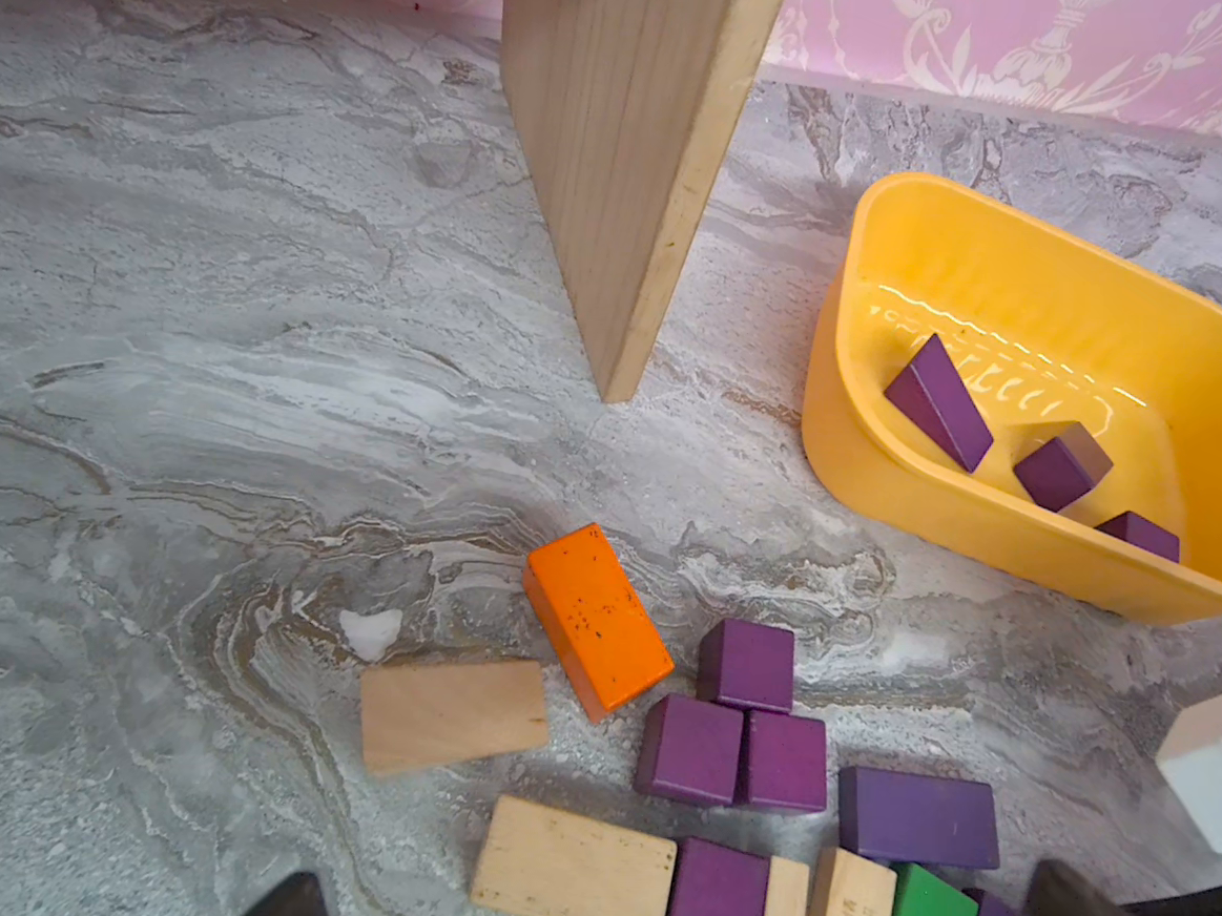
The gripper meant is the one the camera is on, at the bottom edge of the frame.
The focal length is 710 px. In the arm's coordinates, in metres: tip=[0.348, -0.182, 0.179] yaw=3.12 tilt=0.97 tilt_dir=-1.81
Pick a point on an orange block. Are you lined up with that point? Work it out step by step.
Orange block: pixel (596, 615)
Spot straight below the gripper: (543, 886)
Offset right in the image ≈ 0.012 m
Offset up in the image ≈ 0.081 m
Image right, in the arm's axes = (cos(yaw), sin(yaw)) = (cos(3.12), sin(3.12)) = (-1.000, 0.022)
Image up, in the arm's axes = (-sin(yaw), cos(yaw)) = (-0.022, -1.000)
Move = offset right · image right + offset up · image up = 0.012 · (-1.000, 0.022) + 0.081 · (-0.022, -1.000) = (-0.014, -0.081) m
Goal = tip + move = (0.348, -0.182) + (-0.014, -0.081) = (0.334, -0.263) m
Distance to move = √((-0.014)² + (-0.081)²) = 0.082 m
Lined up (within 0.02 m)? 0.082 ≥ 0.02, so no
